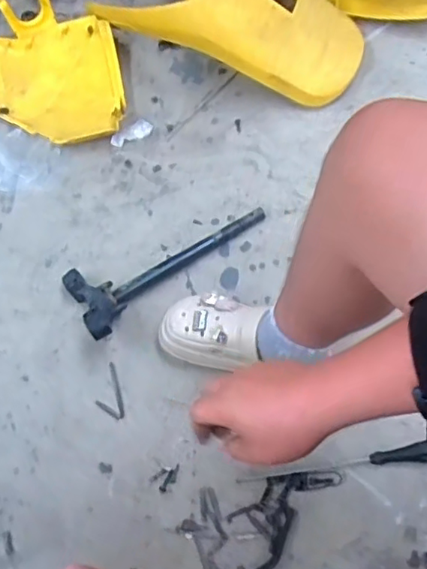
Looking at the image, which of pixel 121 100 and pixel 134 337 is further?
pixel 121 100

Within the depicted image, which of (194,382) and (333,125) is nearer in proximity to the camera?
(194,382)

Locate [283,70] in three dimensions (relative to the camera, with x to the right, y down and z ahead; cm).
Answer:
(13.6, -41.7, 112.1)

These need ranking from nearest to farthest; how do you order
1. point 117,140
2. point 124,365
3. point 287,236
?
point 124,365, point 287,236, point 117,140

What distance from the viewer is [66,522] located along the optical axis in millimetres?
844

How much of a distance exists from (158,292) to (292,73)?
1.665ft

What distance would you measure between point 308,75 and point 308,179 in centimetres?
21.7

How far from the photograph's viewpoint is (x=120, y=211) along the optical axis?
1115 mm

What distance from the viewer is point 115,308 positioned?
957 mm

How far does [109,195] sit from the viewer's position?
3.702ft

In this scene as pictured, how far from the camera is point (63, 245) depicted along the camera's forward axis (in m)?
1.077

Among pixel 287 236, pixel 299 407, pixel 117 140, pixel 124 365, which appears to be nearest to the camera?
pixel 299 407

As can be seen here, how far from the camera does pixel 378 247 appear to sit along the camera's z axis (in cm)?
46.4

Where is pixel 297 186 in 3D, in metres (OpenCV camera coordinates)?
(0.159, -0.185, 1.088)

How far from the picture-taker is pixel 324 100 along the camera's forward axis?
1158 millimetres

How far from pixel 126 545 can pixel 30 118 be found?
882 millimetres

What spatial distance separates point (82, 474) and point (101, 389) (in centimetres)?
13.1

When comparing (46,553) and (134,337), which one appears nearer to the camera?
(46,553)

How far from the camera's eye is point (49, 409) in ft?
3.042

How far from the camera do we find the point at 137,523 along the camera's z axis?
33.09 inches

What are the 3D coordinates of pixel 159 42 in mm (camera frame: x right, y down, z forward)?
(-116, -521, 1237)

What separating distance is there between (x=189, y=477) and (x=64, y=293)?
387mm

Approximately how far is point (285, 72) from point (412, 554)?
0.858 meters
